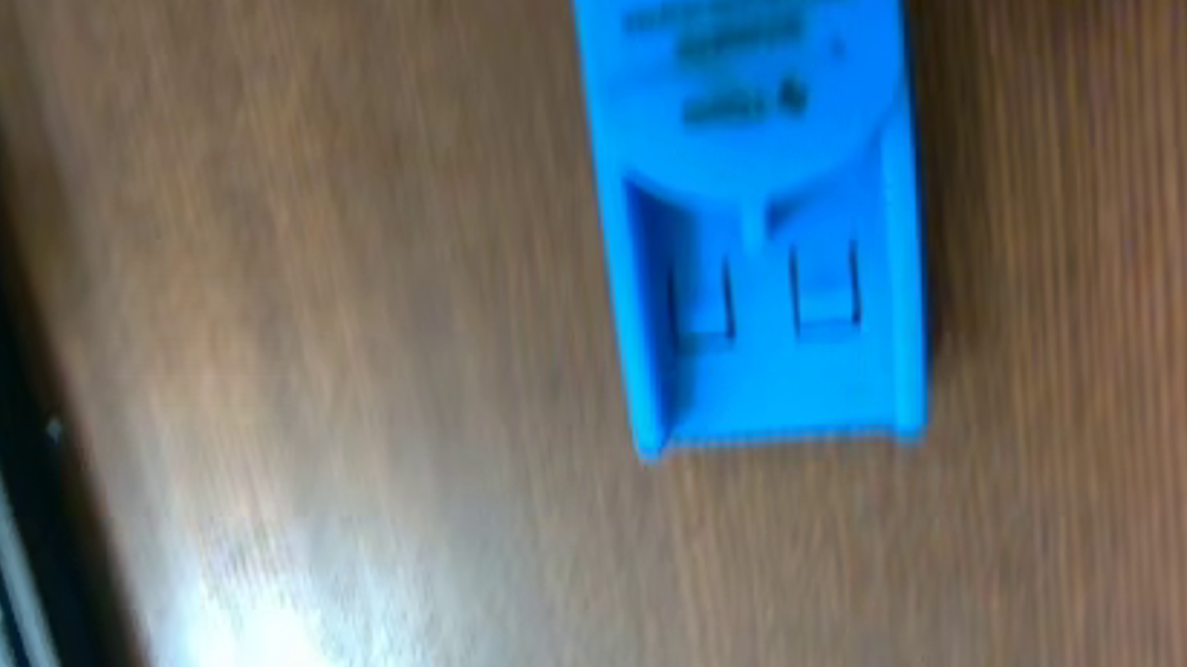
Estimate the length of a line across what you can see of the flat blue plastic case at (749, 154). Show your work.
Real span ≈ 5.2 cm
Edges: (597, 166), (916, 141)
Span in the image = sqrt((916 - 597)^2 + (166 - 141)^2) = 320 px
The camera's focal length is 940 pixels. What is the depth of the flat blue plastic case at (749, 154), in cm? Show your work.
Distance from the camera = focal length * real span / span in the image = 940 * 5.2 / 320 = 15.3 cm
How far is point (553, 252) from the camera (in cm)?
19.7
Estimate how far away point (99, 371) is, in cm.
23.2
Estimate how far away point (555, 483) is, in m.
0.207
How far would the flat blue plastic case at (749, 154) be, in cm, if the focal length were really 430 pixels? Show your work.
Distance from the camera = focal length * real span / span in the image = 430 * 5.2 / 320 = 7.0 cm
